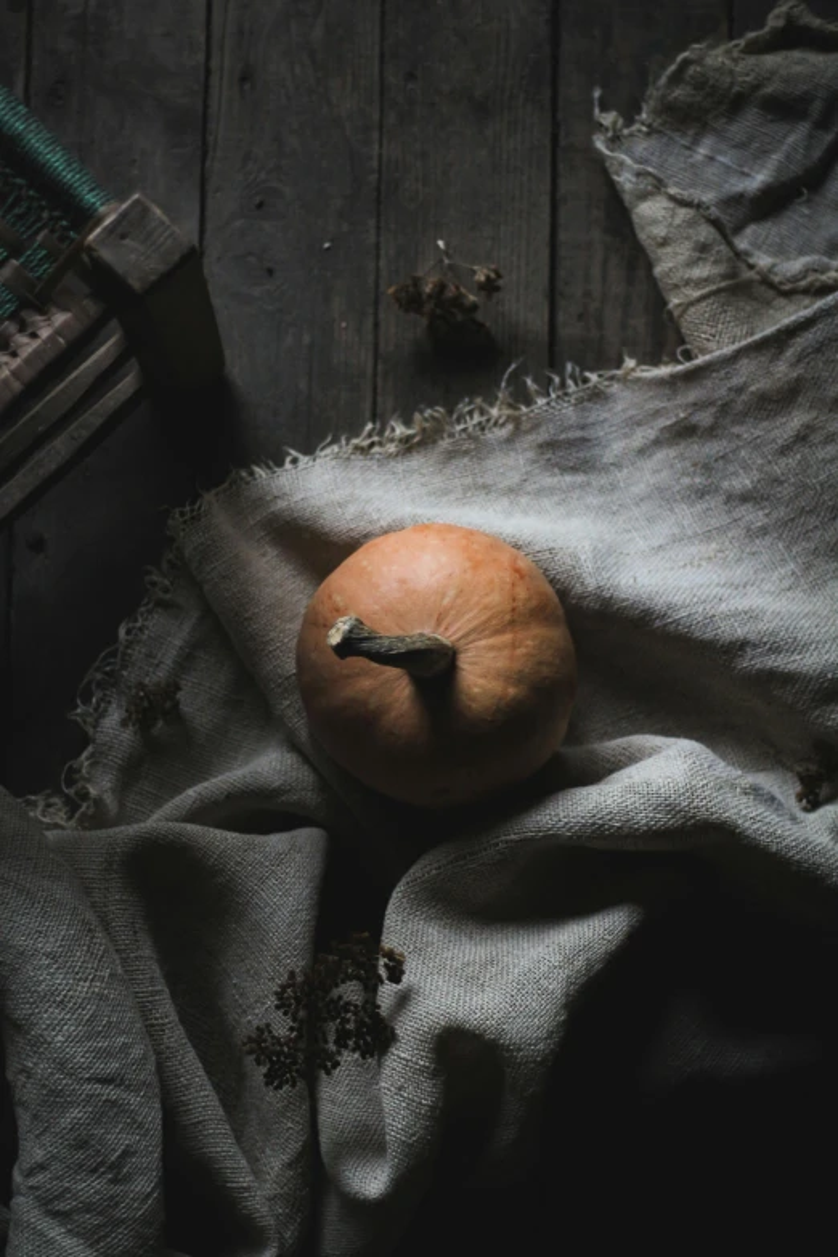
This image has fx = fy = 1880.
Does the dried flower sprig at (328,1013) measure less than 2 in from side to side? No
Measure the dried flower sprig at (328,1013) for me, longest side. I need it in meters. Approx. 0.116 m
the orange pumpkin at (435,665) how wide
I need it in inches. Approx. 6.9 in
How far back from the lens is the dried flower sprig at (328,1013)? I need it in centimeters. Approx. 118.1 cm
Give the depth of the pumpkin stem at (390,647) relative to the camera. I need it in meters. Approx. 1.118 m
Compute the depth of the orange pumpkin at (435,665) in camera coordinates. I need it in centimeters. Approx. 115.9 cm
